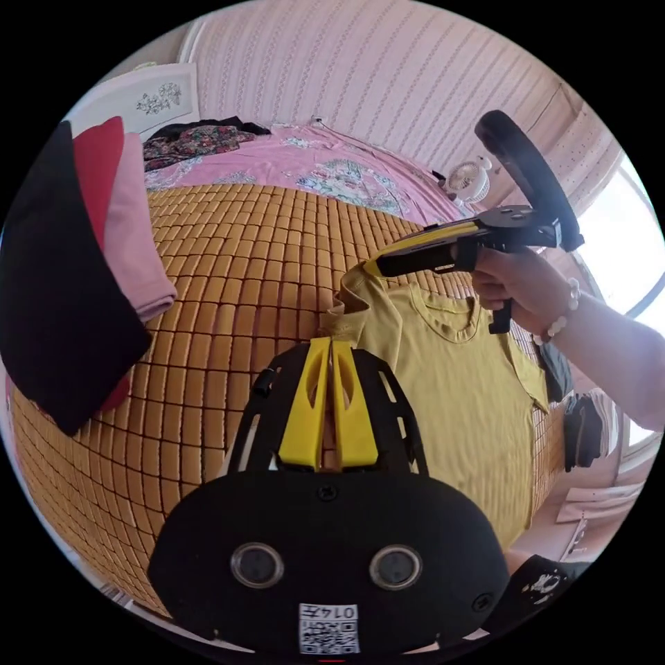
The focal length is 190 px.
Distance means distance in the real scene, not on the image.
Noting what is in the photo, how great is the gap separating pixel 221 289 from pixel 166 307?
74mm

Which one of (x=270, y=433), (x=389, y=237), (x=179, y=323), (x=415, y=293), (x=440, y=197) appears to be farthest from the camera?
(x=440, y=197)

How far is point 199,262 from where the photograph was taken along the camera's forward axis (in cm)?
22.8

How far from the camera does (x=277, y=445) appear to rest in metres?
0.06

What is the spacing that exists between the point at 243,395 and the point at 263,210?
327mm

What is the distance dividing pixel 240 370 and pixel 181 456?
11.5 centimetres

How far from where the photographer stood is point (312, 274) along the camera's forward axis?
272 millimetres

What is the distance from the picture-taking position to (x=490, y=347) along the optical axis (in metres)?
0.35

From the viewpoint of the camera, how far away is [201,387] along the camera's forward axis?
0.568 feet

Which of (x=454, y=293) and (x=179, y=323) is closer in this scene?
(x=179, y=323)

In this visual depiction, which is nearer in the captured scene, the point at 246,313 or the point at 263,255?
the point at 246,313

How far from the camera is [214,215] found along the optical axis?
0.27 metres

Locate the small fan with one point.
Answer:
(467, 181)

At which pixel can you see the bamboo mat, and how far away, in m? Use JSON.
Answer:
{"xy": [242, 277], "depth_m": 0.238}

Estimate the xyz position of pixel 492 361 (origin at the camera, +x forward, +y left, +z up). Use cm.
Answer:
(33.0, -33.1, -4.7)

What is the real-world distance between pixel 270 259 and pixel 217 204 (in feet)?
0.67

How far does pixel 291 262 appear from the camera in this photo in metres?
0.27

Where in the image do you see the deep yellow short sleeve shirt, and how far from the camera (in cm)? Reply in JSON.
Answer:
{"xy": [450, 395], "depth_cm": 26.5}

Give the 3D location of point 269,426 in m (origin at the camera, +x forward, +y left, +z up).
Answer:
(0.069, 0.026, -0.033)

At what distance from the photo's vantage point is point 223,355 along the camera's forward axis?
0.19 metres
